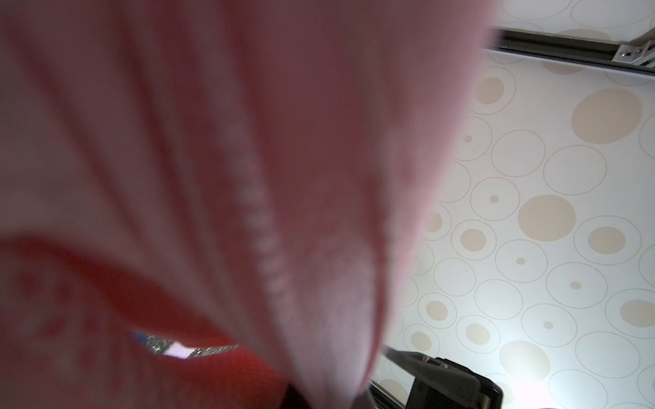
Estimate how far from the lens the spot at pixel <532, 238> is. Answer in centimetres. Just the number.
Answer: 56.1
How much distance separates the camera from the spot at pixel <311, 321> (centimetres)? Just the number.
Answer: 6.1
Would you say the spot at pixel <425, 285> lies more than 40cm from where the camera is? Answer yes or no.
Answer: yes
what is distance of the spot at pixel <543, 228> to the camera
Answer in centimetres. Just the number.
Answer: 54.9
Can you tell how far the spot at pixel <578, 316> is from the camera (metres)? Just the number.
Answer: 0.540
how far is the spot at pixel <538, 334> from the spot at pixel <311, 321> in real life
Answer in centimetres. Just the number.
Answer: 80.2
